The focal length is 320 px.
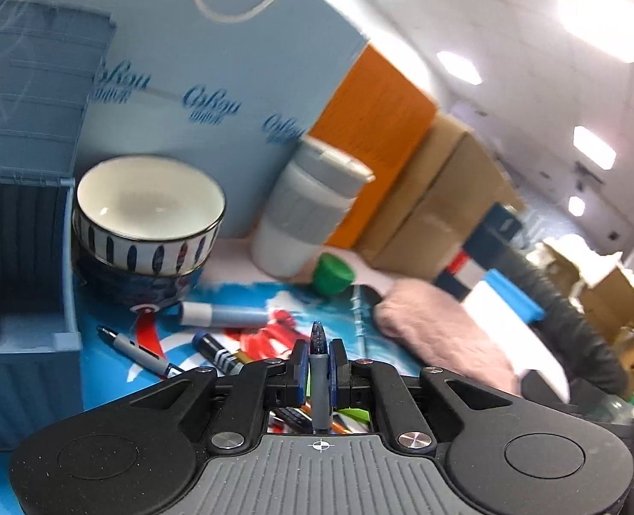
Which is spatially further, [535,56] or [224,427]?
[535,56]

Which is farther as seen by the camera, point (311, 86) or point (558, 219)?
point (558, 219)

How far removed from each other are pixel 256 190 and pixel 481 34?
3647mm

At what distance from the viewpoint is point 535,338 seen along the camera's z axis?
33.77 inches

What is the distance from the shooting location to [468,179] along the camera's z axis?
1.547ft

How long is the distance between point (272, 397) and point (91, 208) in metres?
0.156

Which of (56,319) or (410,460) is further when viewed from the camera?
(56,319)

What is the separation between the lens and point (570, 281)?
129.9 centimetres

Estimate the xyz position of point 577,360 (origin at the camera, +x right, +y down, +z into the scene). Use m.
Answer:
(1.150, 0.443, 1.008)

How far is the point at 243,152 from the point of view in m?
0.279

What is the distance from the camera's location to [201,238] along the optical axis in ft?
0.596

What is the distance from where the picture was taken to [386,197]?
508mm

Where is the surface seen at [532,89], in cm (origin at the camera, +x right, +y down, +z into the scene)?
(249.3, -200.3, 273.0)

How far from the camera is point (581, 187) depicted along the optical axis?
3847 millimetres

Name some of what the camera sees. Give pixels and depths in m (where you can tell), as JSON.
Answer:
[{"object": "striped bowl", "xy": [150, 213]}, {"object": "white-grey tumbler", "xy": [308, 209], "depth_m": 0.304}, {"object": "pink knitted cloth", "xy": [440, 328], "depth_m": 0.364}, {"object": "dark blue battery-like stick", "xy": [219, 352], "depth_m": 0.209}, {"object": "green cap", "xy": [332, 274], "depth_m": 0.348}, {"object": "grey pen", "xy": [135, 350], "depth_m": 0.171}]

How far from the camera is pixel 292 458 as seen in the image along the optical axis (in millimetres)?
50

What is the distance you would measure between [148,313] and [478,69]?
15.311ft

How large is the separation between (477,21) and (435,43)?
139.8cm
